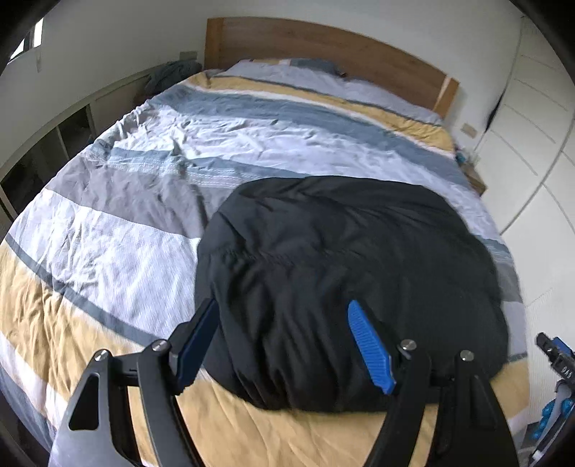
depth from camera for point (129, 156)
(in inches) around 19.2 inches
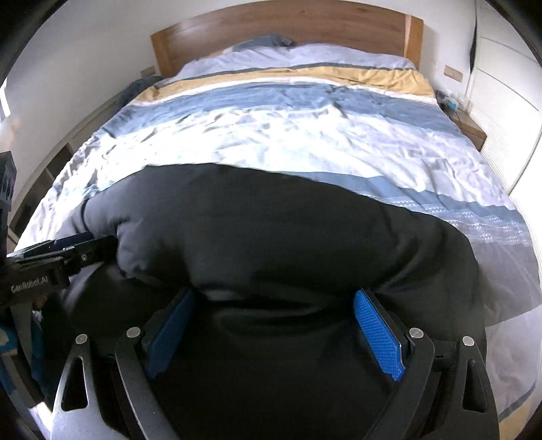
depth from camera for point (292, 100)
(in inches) around 21.9 inches
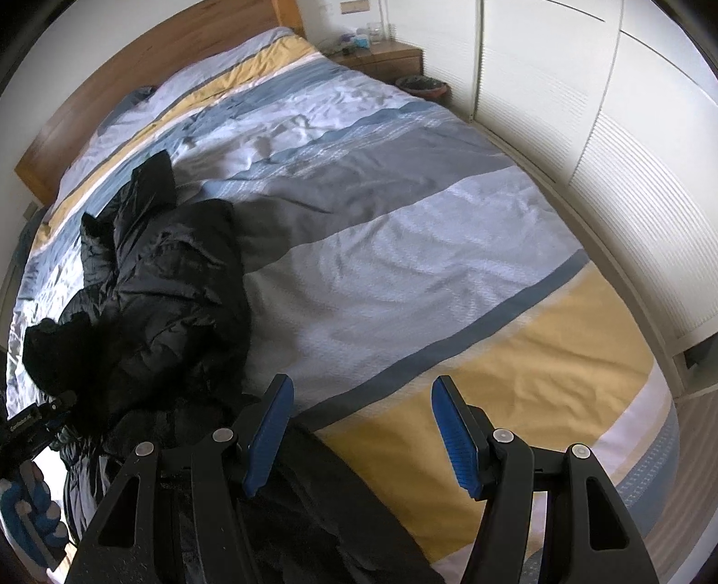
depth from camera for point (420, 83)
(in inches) around 43.1 inches
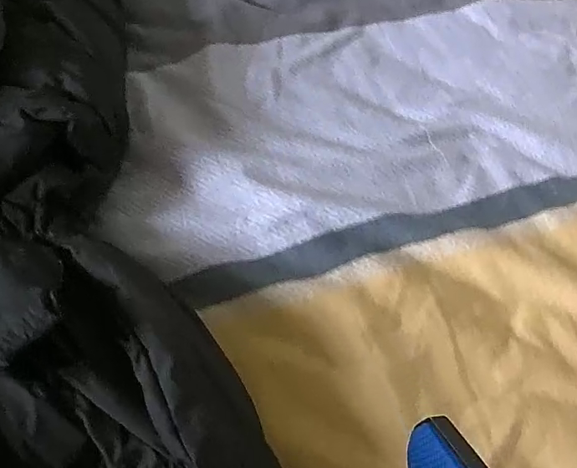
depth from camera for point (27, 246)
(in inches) around 10.6 inches
